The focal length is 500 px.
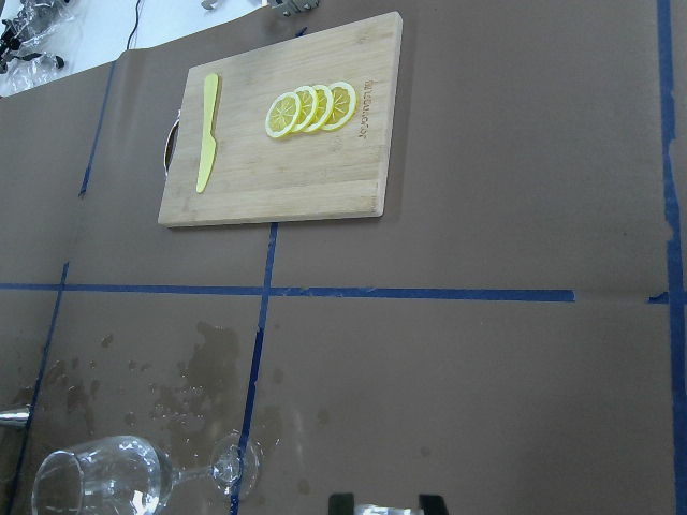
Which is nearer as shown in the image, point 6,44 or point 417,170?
point 417,170

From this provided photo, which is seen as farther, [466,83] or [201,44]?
[201,44]

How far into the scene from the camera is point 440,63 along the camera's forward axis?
1.751ft

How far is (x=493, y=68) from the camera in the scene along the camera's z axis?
50.2 centimetres

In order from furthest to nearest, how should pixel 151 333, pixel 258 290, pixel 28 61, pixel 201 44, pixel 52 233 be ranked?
1. pixel 28 61
2. pixel 52 233
3. pixel 201 44
4. pixel 151 333
5. pixel 258 290

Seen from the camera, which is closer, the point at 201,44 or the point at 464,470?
the point at 464,470

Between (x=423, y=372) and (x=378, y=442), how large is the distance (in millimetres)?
78

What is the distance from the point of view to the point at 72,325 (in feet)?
2.392

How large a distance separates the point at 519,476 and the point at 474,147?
0.984 feet

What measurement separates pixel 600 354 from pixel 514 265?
100 millimetres

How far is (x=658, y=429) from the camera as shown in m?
0.364

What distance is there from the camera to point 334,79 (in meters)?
0.578

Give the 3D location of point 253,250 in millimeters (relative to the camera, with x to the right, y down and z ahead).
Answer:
(-109, -6, 595)

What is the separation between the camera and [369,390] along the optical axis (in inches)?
18.89

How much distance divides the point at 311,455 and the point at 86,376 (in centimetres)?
38.0

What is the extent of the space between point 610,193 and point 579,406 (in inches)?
7.02

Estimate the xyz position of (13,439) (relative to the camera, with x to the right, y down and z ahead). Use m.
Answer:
(-0.492, 0.273, 0.733)

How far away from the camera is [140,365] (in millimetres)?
640

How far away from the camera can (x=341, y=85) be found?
56.6cm

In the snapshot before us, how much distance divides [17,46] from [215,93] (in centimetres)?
88.3

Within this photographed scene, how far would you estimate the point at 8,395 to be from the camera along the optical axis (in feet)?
2.514

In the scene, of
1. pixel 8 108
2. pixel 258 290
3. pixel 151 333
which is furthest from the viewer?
pixel 8 108

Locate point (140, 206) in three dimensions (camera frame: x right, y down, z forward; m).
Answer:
(-0.298, -0.072, 0.722)
